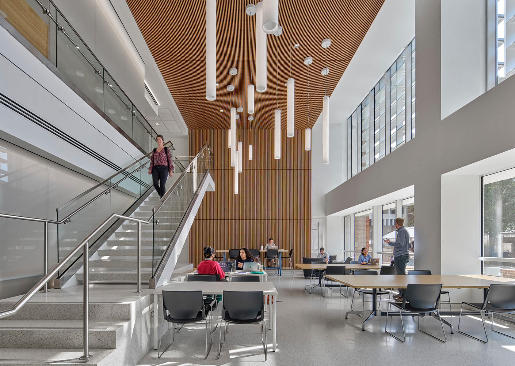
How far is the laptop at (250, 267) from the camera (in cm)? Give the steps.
Edge pixels: (242, 267), (258, 267)
Real size ~ 31.3 cm
Apparent size = 258 - 242 = 16 px
Focal length ~ 360 px
Depth = focal length * real size / apparent size = 360 * 31.3 / 16 = 704.2 cm
